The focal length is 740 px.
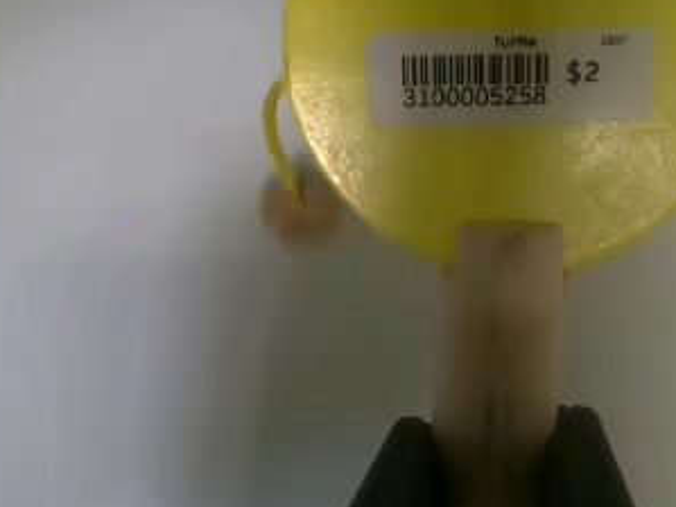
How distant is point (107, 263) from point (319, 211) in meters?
0.04

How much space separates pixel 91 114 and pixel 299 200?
0.04 meters

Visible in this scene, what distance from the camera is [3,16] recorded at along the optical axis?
132mm

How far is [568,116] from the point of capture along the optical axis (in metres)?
0.08

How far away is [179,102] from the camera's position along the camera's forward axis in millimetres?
129

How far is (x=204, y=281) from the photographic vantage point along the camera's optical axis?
0.13 meters

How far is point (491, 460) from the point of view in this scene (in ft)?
0.27

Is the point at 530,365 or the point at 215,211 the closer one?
the point at 530,365

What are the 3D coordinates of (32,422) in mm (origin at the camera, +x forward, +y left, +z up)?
(125, 47, -26)

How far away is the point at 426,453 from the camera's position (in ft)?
0.29

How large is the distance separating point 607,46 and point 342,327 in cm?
6.4

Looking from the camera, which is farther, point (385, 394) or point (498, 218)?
point (385, 394)

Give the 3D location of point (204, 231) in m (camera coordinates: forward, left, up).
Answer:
(0.127, 0.022, 0.004)

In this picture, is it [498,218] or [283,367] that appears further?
[283,367]

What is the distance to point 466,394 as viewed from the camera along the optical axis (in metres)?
0.09

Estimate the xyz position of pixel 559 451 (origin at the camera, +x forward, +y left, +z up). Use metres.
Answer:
(0.083, -0.025, -0.022)

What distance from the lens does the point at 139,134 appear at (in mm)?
129

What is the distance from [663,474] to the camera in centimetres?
11.9

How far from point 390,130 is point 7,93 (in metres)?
0.08

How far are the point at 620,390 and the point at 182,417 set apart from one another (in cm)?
7.2
